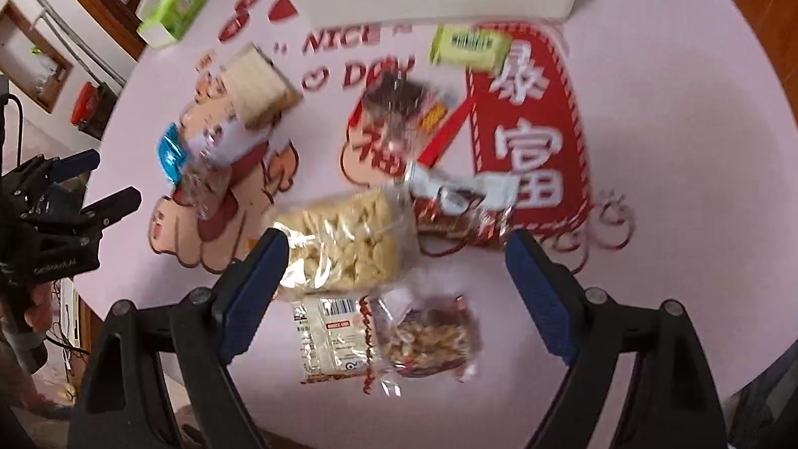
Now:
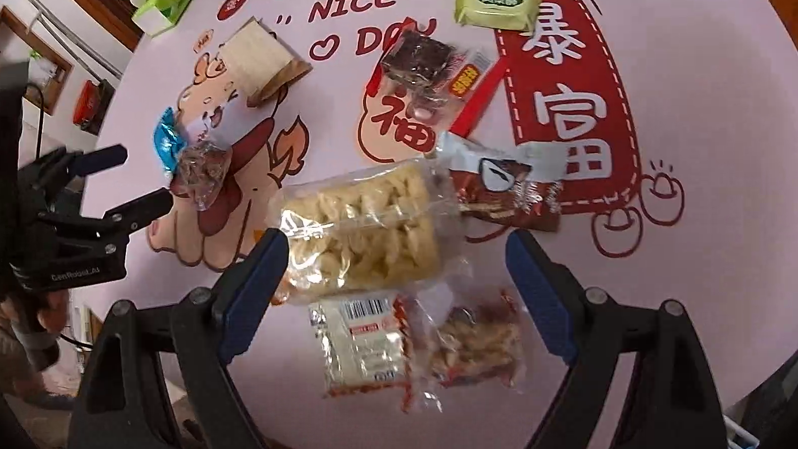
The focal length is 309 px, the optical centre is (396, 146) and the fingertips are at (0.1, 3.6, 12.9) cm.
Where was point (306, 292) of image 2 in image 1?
[291, 291]
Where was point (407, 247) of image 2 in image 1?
[373, 258]
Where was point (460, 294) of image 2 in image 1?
[417, 298]
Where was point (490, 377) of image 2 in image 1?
[441, 370]
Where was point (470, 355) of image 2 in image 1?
[422, 349]
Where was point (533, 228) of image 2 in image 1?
[484, 247]
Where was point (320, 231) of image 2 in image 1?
[304, 241]
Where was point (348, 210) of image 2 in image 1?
[326, 225]
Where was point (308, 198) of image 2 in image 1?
[295, 213]
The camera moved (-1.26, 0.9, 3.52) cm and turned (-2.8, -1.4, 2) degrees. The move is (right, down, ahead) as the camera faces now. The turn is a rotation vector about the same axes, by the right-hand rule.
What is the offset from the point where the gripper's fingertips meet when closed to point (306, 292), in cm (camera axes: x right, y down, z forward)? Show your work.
In image 1: (291, 291)
Lens distortion: too large to triangulate
Depth by eye: about 14.6 cm
Right of the camera: about -4.8 cm
Down from the camera: about 7.7 cm
From the fingertips = (right, down, depth) - fingertips = (-4.8, 7.7, 14.6) - (0.1, 3.6, 12.9) = (-4.9, 4.1, 1.7) cm
Between the fingers? no
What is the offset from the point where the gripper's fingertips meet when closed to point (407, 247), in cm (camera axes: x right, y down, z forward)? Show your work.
In image 1: (373, 258)
Lens distortion: small
Without the rotation = (373, 258) rotated by (2.8, 1.4, -2) degrees = (384, 242)
Parallax in x = 384 - 407 = -23 px
Pixels from centre = 384 - 396 = -12 px
Depth = (focal length * move right - pixels from centre * move ahead) / parallax = (309 * (-1.26) - (-12) * 3.52) / (-23) = (-389.34 - (-42.24)) / (-23) = -347.1 / (-23) = 15.1 cm
Right of the camera: about 0.6 cm
Down from the camera: about 5.1 cm
From the fingertips = (right, down, depth) - fingertips = (0.6, 5.1, 15.1) - (0.1, 3.6, 12.9) = (0.5, 1.5, 2.2) cm
Between the fingers? no
